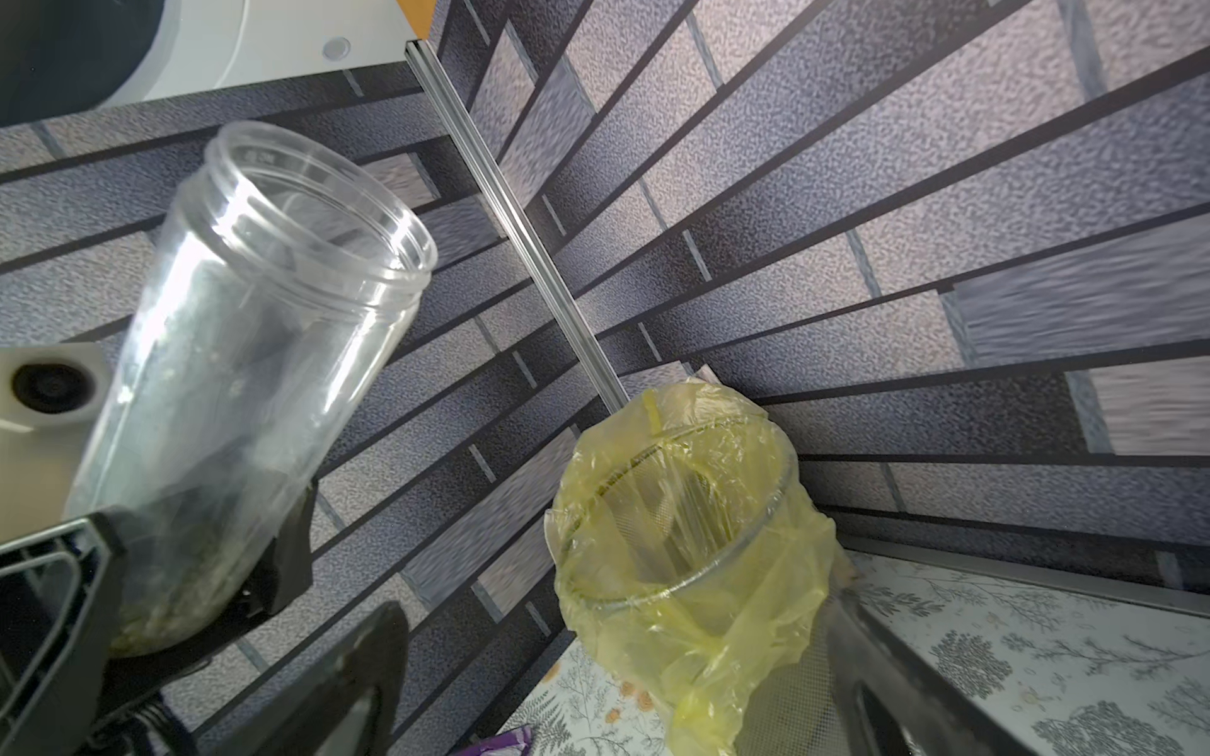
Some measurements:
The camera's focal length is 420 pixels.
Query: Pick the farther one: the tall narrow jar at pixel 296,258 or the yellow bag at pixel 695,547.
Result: The yellow bag.
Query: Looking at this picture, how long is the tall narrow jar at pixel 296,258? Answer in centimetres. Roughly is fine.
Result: Roughly 12 centimetres.
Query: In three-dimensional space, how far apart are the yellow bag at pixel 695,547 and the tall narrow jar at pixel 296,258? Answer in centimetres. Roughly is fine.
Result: Roughly 48 centimetres.
